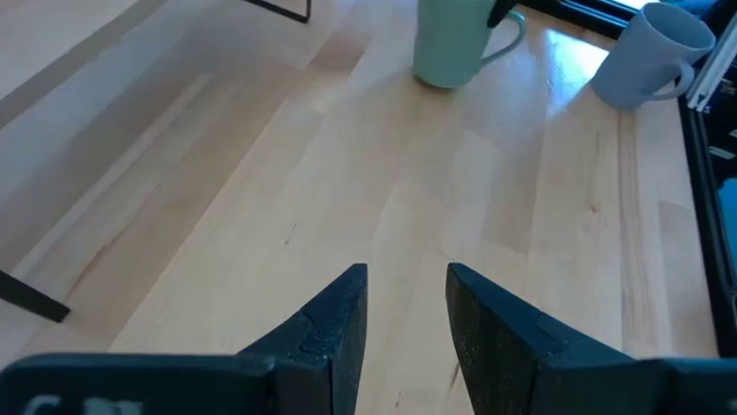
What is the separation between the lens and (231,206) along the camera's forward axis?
12.99 inches

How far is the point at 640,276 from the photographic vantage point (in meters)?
0.366

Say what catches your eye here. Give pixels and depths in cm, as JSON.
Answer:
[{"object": "lavender mug", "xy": [653, 50], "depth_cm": 42.4}]

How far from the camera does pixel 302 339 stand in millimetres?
62

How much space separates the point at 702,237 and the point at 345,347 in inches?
20.01

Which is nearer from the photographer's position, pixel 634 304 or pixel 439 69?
pixel 634 304

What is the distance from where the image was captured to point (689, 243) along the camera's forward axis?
40.0 centimetres

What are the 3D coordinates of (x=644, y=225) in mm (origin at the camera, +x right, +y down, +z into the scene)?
(297, 20, 400)

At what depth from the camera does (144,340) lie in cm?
26.6

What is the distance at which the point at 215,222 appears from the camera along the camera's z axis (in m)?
0.321

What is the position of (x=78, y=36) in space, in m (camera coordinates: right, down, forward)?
(-0.154, -0.091, 0.200)

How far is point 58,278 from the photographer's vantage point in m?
0.277

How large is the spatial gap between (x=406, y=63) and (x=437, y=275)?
0.904 ft

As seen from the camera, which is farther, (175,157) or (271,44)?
(271,44)

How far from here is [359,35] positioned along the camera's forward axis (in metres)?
0.481

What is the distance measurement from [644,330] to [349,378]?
37.4cm

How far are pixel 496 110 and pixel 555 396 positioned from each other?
442 mm

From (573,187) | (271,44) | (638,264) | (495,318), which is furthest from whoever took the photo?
(271,44)
